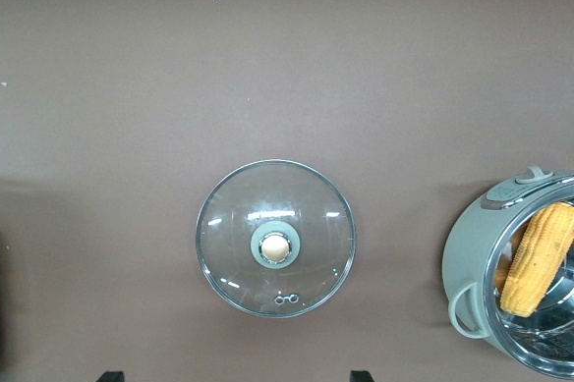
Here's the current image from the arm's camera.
- Find the gripper-frame vertical offset from the pointing axis to the lid.
- up by 0.9 inches
- How far must the jaws travel forward to reach the level of the lid?
- ~15.8 inches
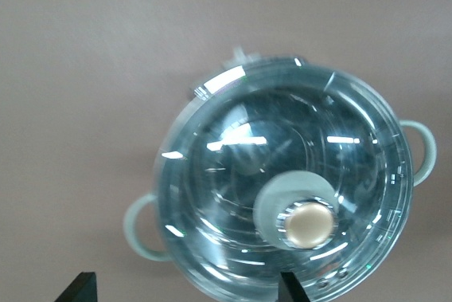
- Find the gripper-frame vertical offset from the pointing axis to the pot @ (x=289, y=198).
- up by 1.0 inches
- How far must the jaws travel forward to reach the level of the pot @ (x=289, y=198)?
- ~3.4 inches
